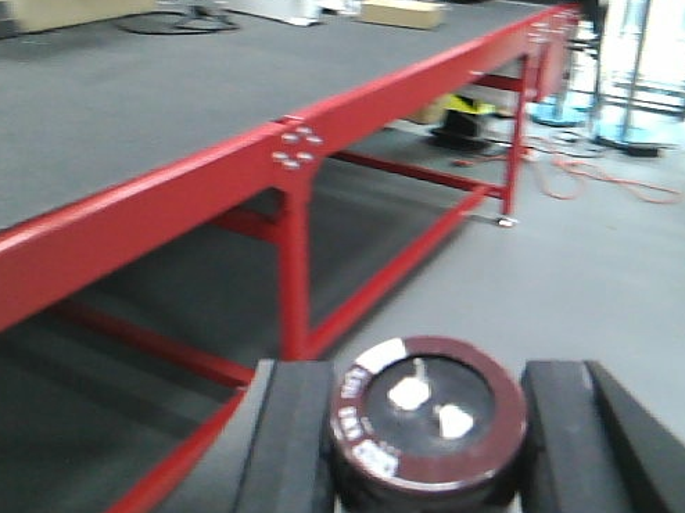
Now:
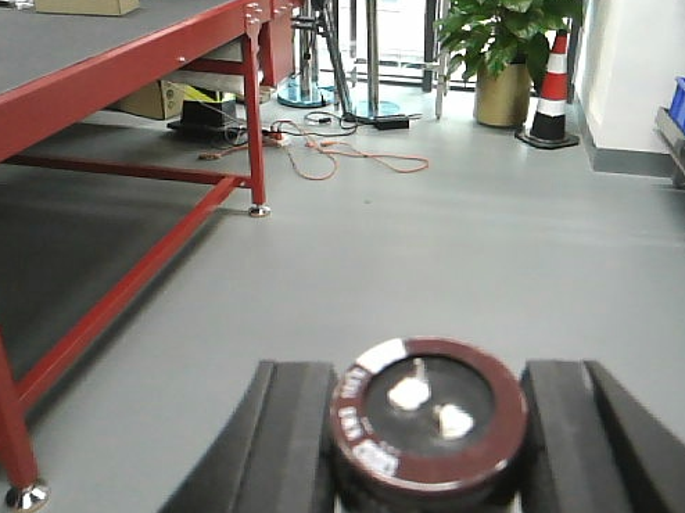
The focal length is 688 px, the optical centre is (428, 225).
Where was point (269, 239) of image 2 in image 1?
[510, 250]
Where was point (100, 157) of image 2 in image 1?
[369, 153]
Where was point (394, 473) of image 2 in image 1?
moved
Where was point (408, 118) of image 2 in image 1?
[661, 147]
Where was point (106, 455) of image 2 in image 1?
hidden
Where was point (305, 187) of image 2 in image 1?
[549, 205]
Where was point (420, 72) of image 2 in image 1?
[680, 101]
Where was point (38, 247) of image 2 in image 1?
[311, 224]
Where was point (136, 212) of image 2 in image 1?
[393, 206]
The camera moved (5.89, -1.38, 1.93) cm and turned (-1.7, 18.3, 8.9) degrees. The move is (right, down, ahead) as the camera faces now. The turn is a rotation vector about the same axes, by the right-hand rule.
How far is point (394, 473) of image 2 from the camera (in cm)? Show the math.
In image 1: it moved, so can't triangulate
Estimated depth ≈ 9.1 cm
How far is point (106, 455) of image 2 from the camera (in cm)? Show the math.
In image 1: hidden, so can't triangulate
Estimated depth ≈ 147.4 cm
